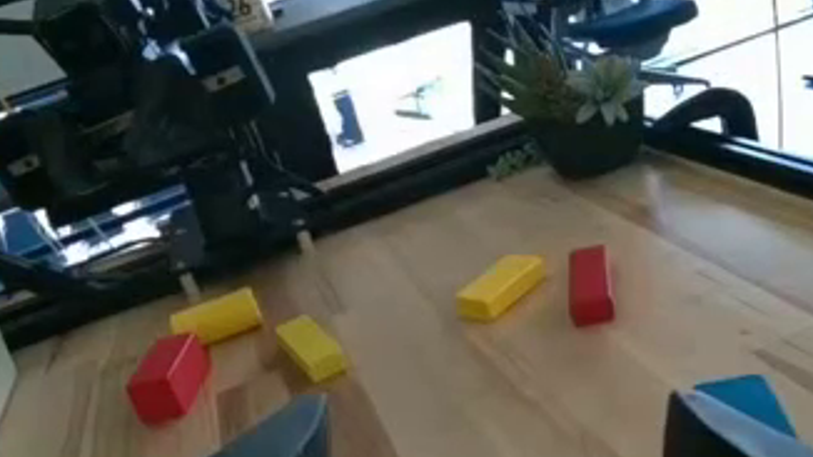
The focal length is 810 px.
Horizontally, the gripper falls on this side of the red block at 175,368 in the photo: right
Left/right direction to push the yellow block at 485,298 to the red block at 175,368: left.
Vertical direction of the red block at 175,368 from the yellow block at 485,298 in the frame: down
